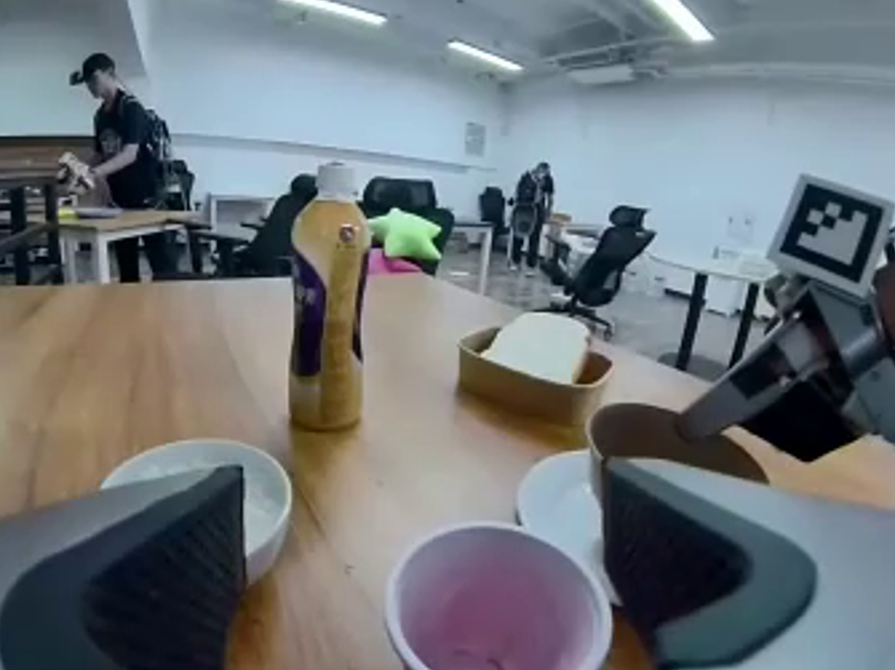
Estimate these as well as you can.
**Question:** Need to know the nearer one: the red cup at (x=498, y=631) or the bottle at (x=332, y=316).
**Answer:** The red cup.

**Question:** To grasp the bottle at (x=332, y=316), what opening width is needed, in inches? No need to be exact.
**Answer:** 2 in.

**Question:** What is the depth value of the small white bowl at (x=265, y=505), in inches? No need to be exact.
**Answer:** 7 in.

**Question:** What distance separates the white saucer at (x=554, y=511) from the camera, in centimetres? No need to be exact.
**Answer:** 24 cm.

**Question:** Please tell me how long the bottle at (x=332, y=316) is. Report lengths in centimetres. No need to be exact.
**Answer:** 22 cm.

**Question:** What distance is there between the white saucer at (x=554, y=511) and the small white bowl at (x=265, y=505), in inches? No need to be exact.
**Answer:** 7 in.

